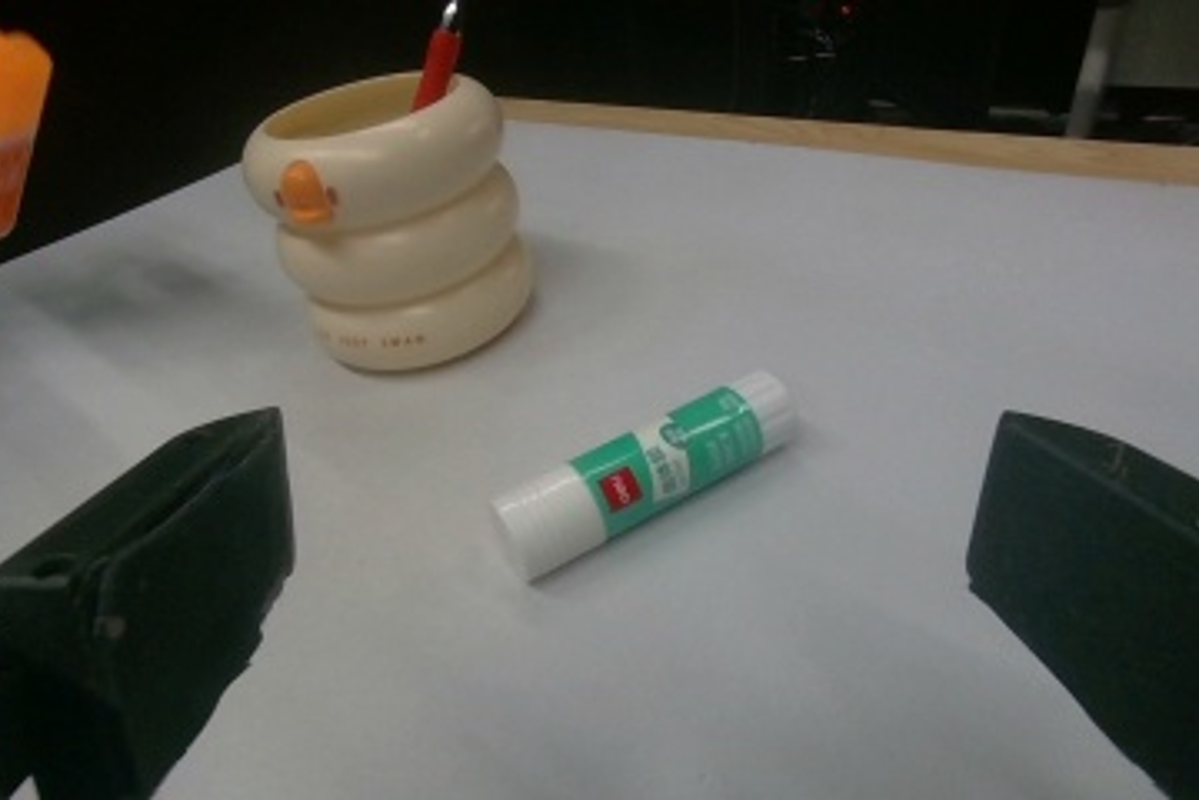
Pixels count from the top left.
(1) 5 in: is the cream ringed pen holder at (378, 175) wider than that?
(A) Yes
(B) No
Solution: (B) No
